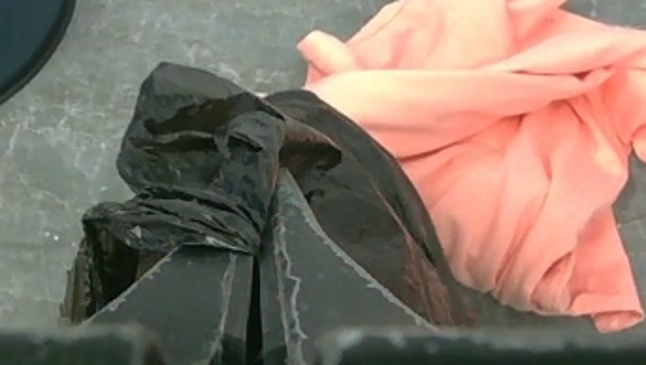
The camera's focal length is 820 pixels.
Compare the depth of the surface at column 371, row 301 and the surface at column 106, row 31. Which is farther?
The surface at column 106, row 31

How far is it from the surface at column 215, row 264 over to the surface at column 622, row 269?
~44.9 cm

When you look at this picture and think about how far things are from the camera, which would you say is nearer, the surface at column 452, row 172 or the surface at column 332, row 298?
The surface at column 332, row 298

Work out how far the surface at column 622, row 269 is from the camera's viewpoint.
~50.4 cm

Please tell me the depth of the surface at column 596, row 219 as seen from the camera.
~50.3 cm

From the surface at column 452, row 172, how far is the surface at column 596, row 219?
~9.2 cm

